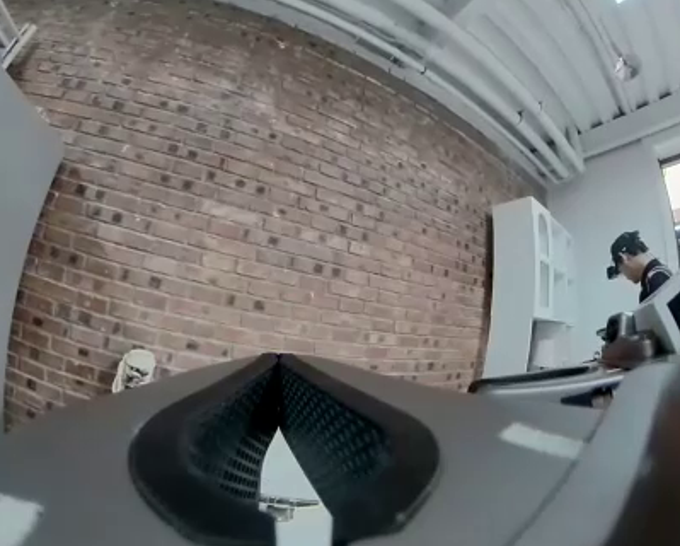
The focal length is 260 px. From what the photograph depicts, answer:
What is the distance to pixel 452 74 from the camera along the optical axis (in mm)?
1176

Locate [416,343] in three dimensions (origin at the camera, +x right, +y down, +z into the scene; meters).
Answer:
(0.354, 0.324, 1.210)

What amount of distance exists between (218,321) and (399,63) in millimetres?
1602

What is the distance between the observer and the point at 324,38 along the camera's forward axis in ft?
3.36

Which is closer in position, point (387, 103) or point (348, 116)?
point (348, 116)

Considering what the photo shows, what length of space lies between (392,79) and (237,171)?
1091 millimetres

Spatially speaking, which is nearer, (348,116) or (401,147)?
(348,116)

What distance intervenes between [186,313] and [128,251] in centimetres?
27.0

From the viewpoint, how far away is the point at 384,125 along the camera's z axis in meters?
1.17

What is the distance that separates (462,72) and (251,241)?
1441 mm

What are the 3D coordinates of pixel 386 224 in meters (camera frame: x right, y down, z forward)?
(0.203, -0.206, 1.129)

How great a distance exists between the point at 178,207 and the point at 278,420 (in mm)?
814

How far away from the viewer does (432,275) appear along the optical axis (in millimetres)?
1270

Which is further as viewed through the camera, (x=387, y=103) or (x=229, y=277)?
(x=387, y=103)

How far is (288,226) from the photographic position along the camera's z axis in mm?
899

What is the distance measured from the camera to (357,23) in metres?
0.92

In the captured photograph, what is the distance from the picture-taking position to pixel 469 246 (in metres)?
1.45

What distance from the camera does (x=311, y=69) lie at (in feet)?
3.18

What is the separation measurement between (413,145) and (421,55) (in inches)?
19.88

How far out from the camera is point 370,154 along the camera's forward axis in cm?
110.8

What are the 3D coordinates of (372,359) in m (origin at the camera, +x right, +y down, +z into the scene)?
(0.139, 0.352, 1.079)
